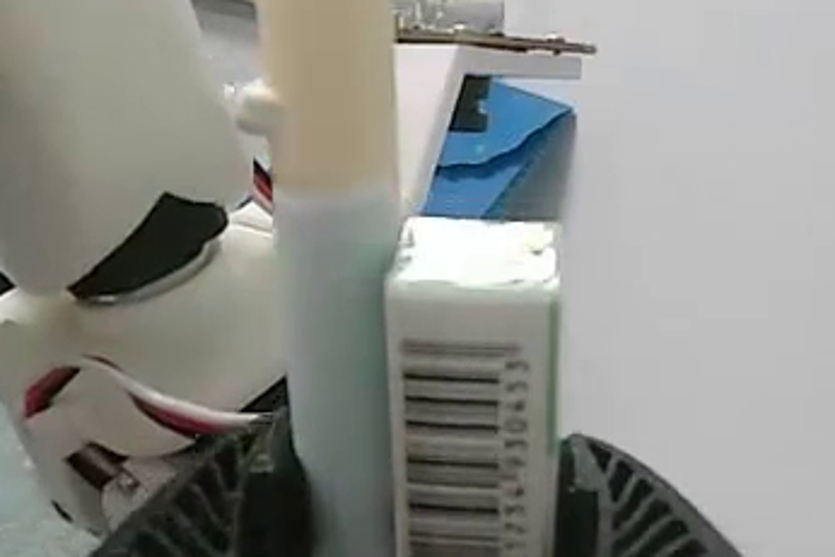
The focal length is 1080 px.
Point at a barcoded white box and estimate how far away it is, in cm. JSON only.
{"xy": [474, 283], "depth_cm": 10.6}
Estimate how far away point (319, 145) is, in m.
0.106
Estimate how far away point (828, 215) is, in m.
0.531
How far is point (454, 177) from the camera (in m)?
0.646
